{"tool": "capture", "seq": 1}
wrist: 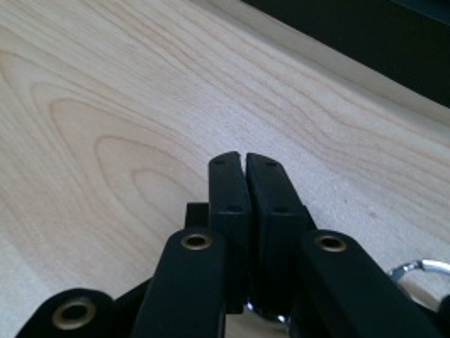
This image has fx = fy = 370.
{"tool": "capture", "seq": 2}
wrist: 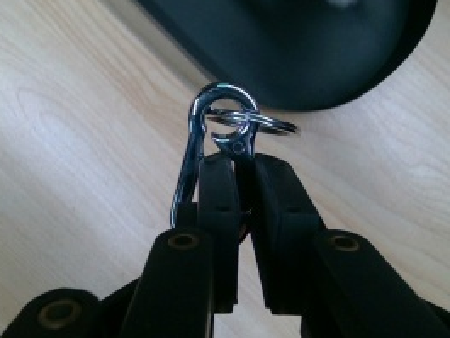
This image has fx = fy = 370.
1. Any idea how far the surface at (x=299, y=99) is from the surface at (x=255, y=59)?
About 0.038 m.
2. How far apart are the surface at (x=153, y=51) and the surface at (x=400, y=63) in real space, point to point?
About 0.159 m.
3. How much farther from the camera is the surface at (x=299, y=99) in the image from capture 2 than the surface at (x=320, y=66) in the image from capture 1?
0.093 m.
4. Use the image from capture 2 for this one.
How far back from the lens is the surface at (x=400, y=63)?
About 0.243 m.
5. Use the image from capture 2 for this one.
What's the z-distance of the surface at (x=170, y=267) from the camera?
About 0.064 m.
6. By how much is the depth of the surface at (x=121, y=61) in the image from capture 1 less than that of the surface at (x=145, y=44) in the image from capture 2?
0.078 m.
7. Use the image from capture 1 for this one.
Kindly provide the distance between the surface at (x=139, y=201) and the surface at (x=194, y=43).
About 0.076 m.
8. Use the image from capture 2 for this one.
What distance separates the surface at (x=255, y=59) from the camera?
About 0.238 m.
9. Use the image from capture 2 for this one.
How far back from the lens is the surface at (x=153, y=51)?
About 0.236 m.
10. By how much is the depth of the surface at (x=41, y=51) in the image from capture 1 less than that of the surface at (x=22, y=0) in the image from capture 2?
0.066 m.
